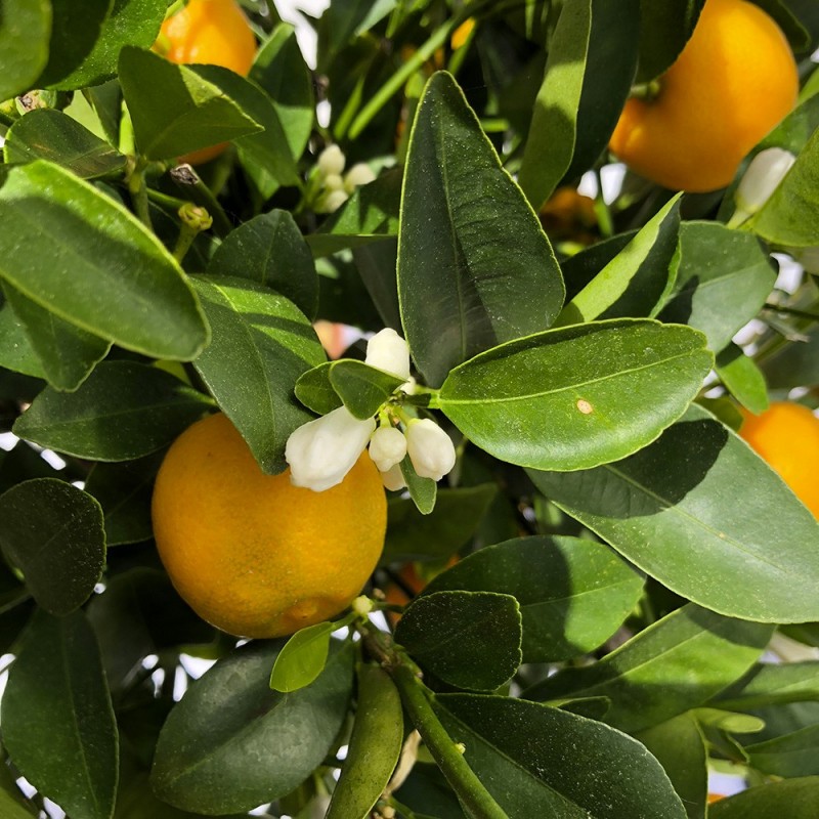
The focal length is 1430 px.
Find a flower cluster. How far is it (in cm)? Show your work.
Position in the image: (381, 433)
Opposite edges: (291, 474), (430, 419)
Size in pixels = sqrt((430 - 291)**2 + (474 - 419)**2) = 149 px
Actual size ~ 2.5 cm
Depth = focal length * actual size / size in pixels = 1430 * 2.5 / 149 = 24.0 cm
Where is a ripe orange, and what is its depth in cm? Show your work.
Position in the image: (262, 534)
Opposite edges: (154, 493), (369, 575)
Size in pixels = sqrt((369 - 154)**2 + (575 - 493)**2) = 230 px
Actual size ~ 4.2 cm
Depth = focal length * actual size / size in pixels = 1430 * 4.2 / 230 = 26.1 cm
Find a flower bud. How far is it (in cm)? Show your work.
Position in the image: (327, 448)
Opposite edges: (290, 480), (372, 418)
Size in pixels = sqrt((372 - 290)**2 + (480 - 418)**2) = 103 px
Actual size ~ 1.7 cm
Depth = focal length * actual size / size in pixels = 1430 * 1.7 / 103 = 23.6 cm
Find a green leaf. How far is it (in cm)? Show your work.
Position in the image: (466, 241)
Opposite edges: (441, 72), (478, 351)
Size in pixels = sqrt((478 - 441)**2 + (351 - 72)**2) = 281 px
Actual size ~ 4.9 cm
Depth = focal length * actual size / size in pixels = 1430 * 4.9 / 281 = 24.9 cm
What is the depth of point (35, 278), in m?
0.200
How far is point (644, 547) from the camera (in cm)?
27.5
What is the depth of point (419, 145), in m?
0.239
